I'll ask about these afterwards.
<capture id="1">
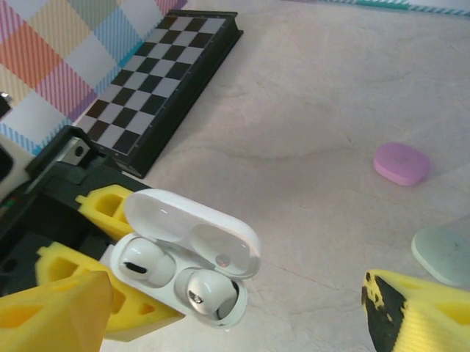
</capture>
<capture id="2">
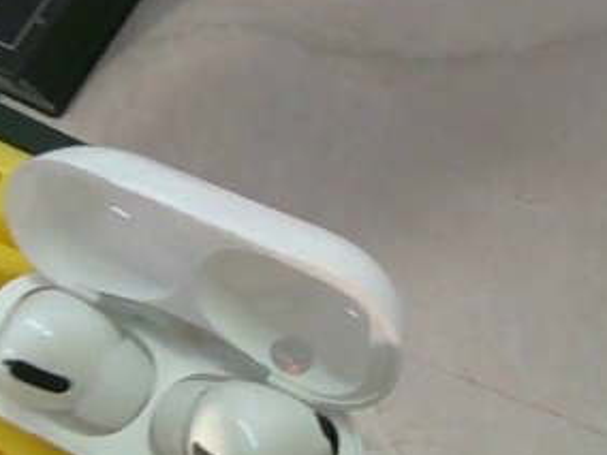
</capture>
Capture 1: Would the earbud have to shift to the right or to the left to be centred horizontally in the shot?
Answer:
Right.
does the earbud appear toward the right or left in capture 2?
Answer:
Left.
